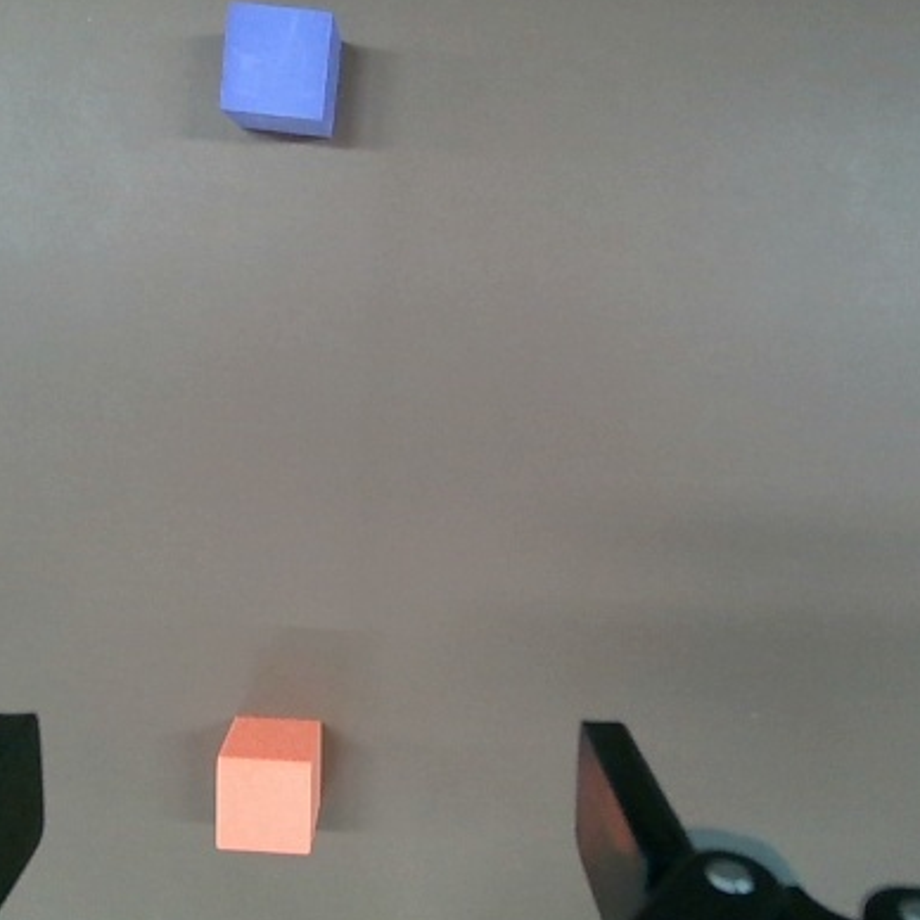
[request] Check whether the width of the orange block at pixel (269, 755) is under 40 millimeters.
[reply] Nope
